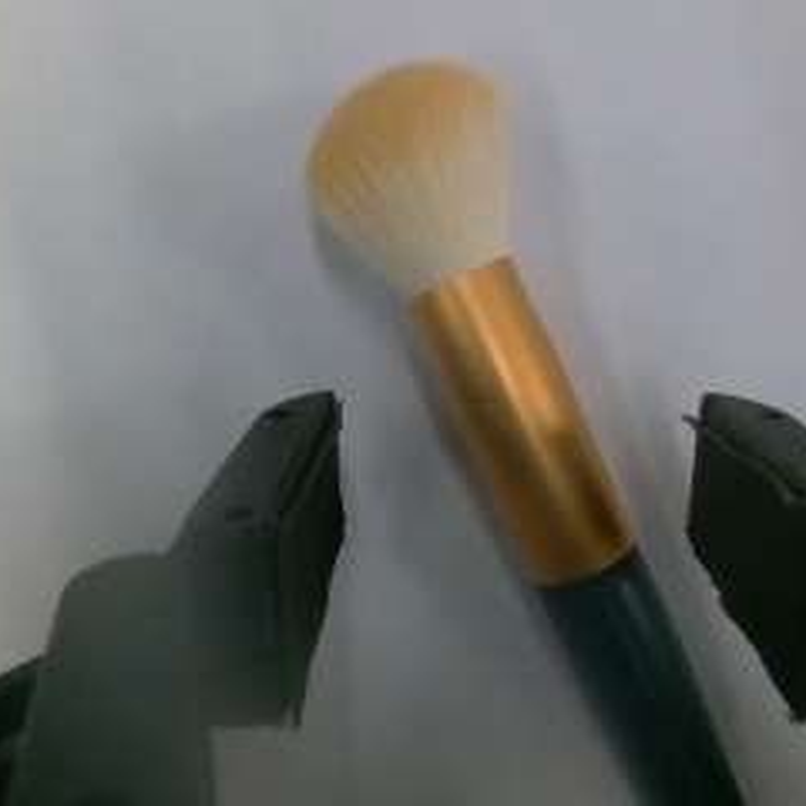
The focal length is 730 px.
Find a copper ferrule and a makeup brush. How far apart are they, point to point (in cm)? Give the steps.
Copper ferrule: pixel (495, 357), depth ≈ 10.0 cm
Makeup brush: pixel (408, 176), depth ≈ 9.3 cm
Gap across the image ≈ 2.5 cm
Depth gap = 10.0 − 9.3 = 0.7 cm
Distance = √(gap across the image² + depth gap²) = √(2.5² + 0.7²) = 2.6 cm
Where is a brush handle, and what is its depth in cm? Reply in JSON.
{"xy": [609, 612], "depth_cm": 10.6}
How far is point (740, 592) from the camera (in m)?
0.084
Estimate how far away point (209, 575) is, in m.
0.064
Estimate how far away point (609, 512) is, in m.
0.105
